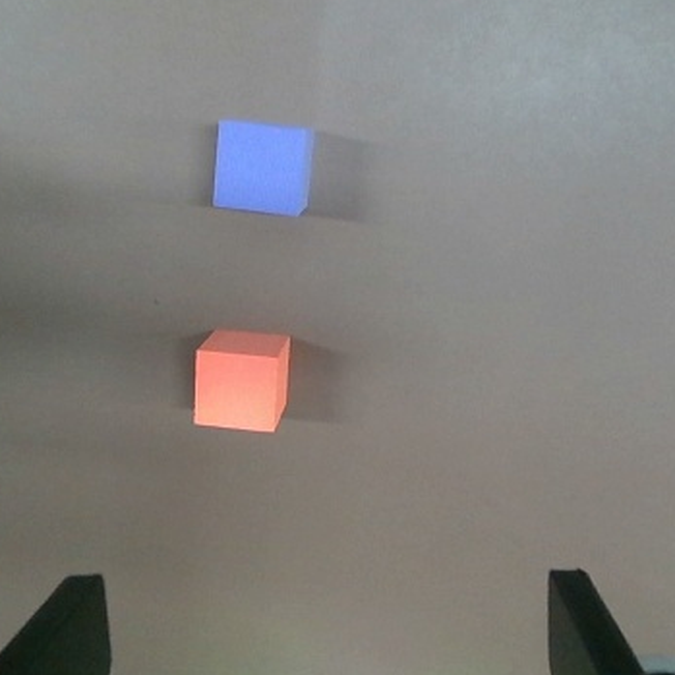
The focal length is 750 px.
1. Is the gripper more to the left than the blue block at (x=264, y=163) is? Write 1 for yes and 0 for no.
0
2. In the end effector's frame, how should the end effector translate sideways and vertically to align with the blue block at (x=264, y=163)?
Left: 0.065 metres; up: 0.121 metres.
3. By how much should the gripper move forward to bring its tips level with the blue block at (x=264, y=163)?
0.372 metres.
